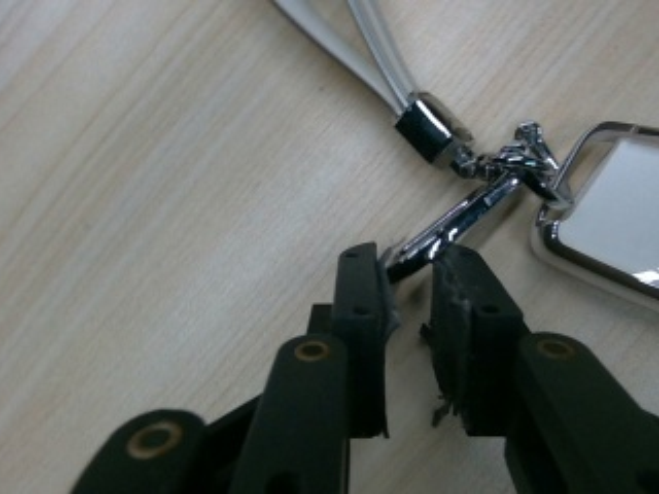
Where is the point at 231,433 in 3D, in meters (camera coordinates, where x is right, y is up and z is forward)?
(-0.014, -0.027, 0.065)

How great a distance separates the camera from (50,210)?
132 mm

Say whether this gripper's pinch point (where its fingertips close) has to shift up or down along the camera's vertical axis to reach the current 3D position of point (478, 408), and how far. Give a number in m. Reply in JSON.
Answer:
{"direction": "down", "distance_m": 0.020}

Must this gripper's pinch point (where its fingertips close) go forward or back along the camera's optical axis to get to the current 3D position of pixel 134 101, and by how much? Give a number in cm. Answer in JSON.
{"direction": "forward", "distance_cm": 1.9}

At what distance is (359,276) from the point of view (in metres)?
0.084

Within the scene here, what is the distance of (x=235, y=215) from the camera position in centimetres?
12.3

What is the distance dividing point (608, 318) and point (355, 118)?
83 mm

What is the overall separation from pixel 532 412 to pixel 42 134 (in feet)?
0.471

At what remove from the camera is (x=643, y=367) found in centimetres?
10.3

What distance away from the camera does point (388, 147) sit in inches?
4.64

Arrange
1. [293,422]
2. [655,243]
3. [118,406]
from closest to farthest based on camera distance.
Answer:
[293,422], [655,243], [118,406]

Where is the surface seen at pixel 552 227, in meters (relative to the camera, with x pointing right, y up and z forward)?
(0.055, 0.005, 0.106)

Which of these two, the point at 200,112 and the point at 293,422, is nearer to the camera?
the point at 293,422

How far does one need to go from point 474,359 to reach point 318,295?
0.175 ft

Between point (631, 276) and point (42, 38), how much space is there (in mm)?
174

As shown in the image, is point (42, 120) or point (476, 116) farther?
point (42, 120)

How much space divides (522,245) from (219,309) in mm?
81

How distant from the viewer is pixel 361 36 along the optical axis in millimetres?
122

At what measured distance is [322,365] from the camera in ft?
0.218

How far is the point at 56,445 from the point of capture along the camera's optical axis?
12.6 centimetres

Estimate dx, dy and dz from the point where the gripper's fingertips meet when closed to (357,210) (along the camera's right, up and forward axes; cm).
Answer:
(-1.3, 1.7, 0.6)

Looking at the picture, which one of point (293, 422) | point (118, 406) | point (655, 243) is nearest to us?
point (293, 422)

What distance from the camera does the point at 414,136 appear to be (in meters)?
0.113

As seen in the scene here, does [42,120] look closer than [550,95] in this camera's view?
No

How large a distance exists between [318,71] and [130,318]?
0.276 ft

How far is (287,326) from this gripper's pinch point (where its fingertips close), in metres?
0.034

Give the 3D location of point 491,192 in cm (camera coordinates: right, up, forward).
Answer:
(4.0, 1.4, 10.8)
